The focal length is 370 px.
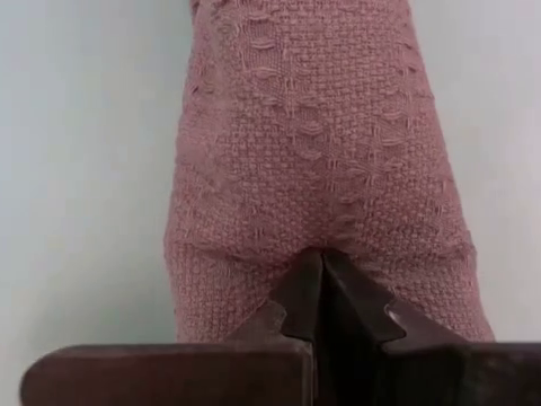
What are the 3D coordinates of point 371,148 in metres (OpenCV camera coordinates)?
(0.027, -0.015, 0.098)

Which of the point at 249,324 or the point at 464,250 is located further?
the point at 464,250

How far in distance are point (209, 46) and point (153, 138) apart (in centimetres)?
3.7

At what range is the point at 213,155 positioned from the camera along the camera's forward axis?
100mm

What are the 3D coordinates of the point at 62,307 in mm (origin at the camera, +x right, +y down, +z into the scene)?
(-67, 34, 120)

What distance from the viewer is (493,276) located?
128 mm

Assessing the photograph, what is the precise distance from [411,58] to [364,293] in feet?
0.230

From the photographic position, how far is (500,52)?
12.4cm

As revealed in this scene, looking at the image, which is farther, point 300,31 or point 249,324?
point 300,31

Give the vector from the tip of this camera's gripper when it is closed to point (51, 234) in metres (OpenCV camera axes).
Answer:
(-0.085, -0.010, 0.011)

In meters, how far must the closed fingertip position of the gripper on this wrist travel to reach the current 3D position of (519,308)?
0.082

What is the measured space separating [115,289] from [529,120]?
15.5cm

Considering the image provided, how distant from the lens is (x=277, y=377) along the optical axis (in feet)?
0.117

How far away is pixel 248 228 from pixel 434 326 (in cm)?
5.3

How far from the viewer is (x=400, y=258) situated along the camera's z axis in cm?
10.0

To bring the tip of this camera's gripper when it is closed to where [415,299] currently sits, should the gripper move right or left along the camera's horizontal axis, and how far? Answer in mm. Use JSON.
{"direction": "right", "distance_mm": 26}

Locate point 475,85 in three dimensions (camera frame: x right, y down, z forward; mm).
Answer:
(71, -41, 124)

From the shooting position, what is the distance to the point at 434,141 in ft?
0.336

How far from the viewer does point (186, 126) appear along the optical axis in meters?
0.106

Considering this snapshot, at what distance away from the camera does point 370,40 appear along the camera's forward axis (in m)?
0.100

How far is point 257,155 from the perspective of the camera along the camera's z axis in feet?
0.324

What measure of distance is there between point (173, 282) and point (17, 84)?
0.261ft

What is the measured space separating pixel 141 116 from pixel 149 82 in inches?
0.45
